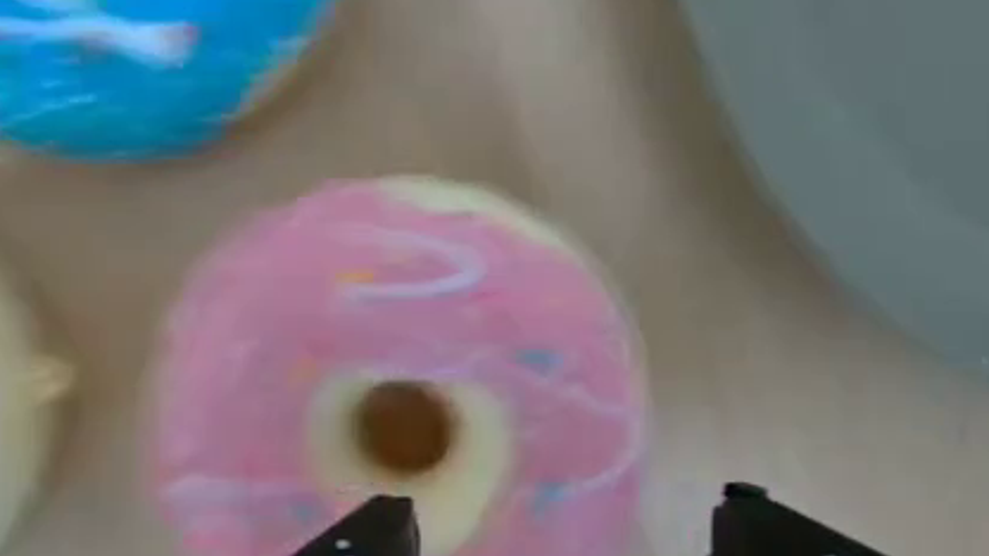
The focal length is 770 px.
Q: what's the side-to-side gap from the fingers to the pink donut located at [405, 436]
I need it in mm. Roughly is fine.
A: Looks like 27 millimetres left.
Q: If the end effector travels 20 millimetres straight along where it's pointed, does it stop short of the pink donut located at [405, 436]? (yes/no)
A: Yes.
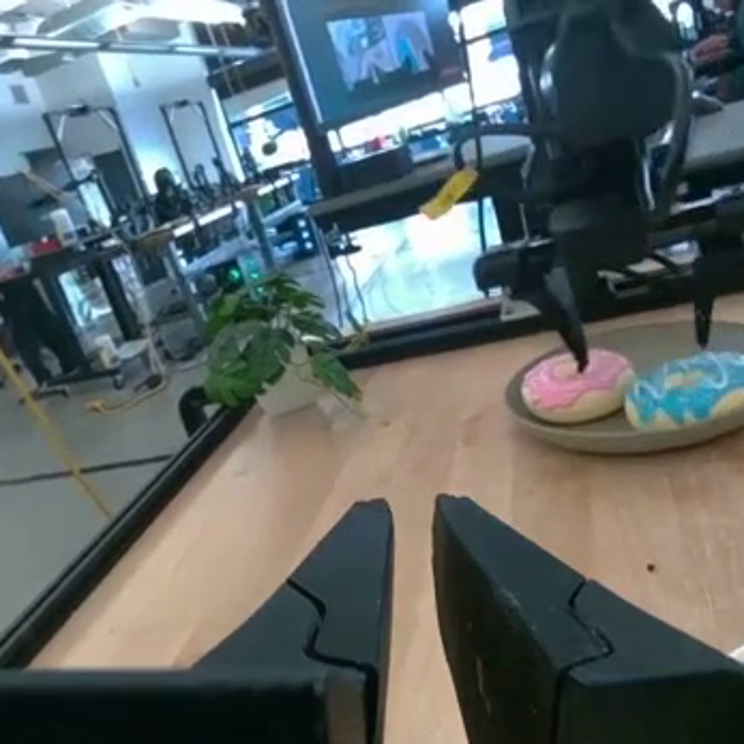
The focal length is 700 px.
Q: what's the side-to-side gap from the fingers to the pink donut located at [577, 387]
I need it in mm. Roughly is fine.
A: Looks like 157 millimetres right.
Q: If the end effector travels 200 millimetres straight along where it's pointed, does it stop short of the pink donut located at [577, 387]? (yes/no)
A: Yes.
